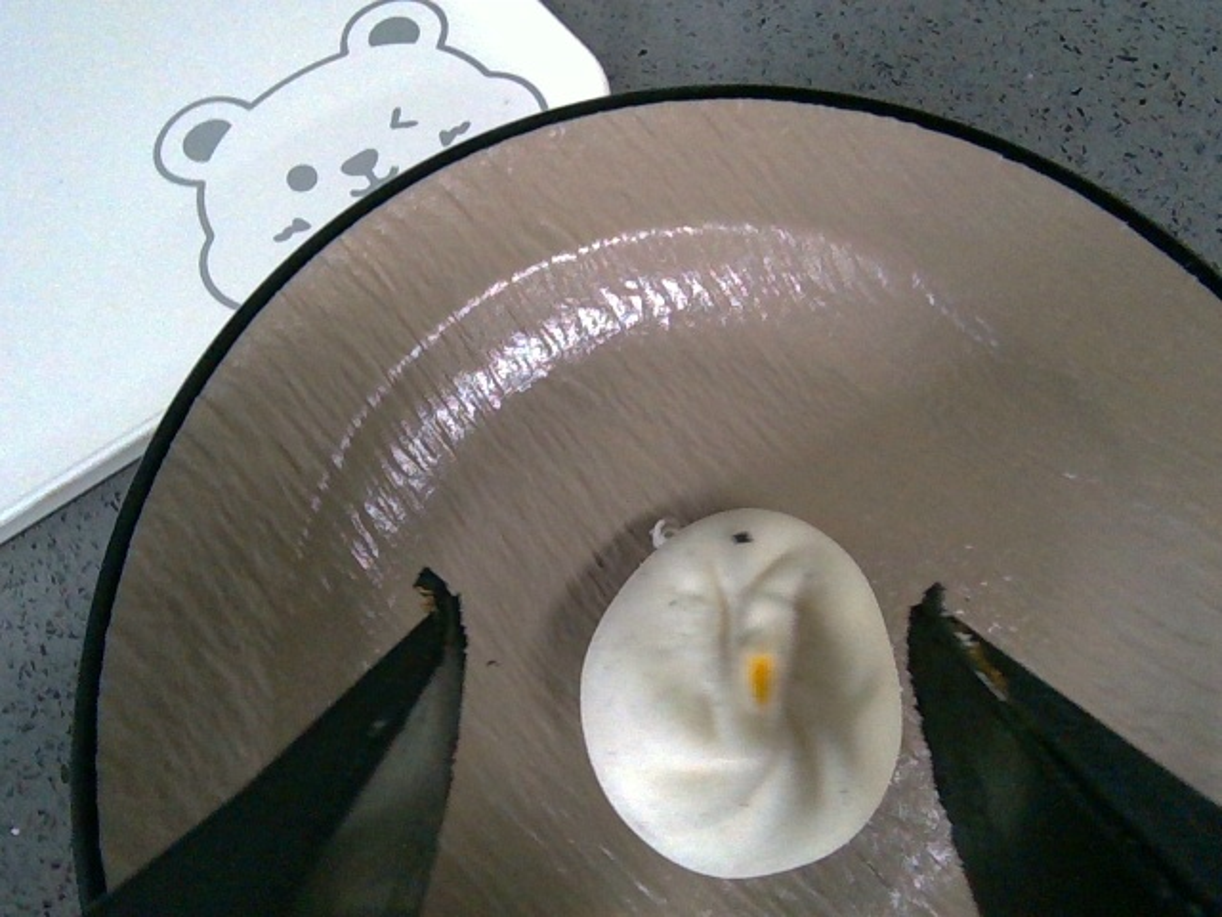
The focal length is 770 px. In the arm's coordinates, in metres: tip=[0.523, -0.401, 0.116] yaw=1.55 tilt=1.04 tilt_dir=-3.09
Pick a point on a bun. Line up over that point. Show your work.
Bun: pixel (743, 694)
Spot straight below the gripper: (680, 675)
Error right in the image ≈ 0.010 m
Error up in the image ≈ -0.004 m
Image right, in the arm's axes = (cos(yaw), sin(yaw)) = (cos(1.55), sin(1.55)) = (0.021, 1.000)
Image up, in the arm's axes = (-sin(yaw), cos(yaw)) = (-1.000, 0.021)
Move = error right × image right + error up × image up = 0.010 × (0.021, 1.000) + (-0.004) × (-1.000, 0.021) = (0.004, 0.010) m
Goal = tip + move = (0.523, -0.401) + (0.004, 0.010) = (0.527, -0.391) m
Length of the move = √(0.004² + 0.010²) = 0.011 m
Already lined up (within 0.02 m)? 0.011 < 0.02, so yes
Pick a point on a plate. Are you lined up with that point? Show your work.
Plate: pixel (764, 325)
Spot straight below the gripper: (680, 675)
Error right in the image ≈ 0.021 m
Error up in the image ≈ 0.079 m
Image right, in the arm's axes = (cos(yaw), sin(yaw)) = (cos(1.55), sin(1.55)) = (0.021, 1.000)
Image up, in the arm's axes = (-sin(yaw), cos(yaw)) = (-1.000, 0.021)
Move = error right × image right + error up × image up = 0.021 × (0.021, 1.000) + 0.079 × (-1.000, 0.021) = (-0.079, 0.023) m
Goal = tip + move = (0.523, -0.401) + (-0.079, 0.023) = (0.444, -0.378) m
Length of the move = √((-0.079)² + 0.023²) = 0.082 m
Lined up (within 0.02 m)? 0.082 ≥ 0.02, so no
